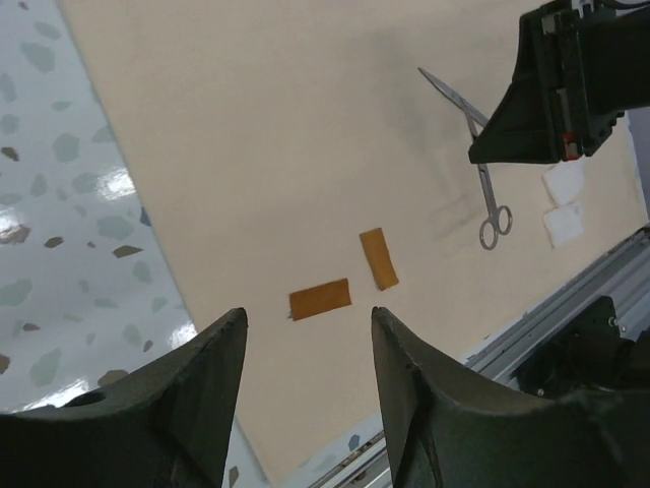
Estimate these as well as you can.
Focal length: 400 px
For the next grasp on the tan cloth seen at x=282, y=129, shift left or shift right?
left
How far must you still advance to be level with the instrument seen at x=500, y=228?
22.9 cm
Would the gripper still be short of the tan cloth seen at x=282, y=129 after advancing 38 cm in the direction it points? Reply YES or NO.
NO
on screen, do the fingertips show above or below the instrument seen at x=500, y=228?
below
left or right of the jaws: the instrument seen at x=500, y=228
right
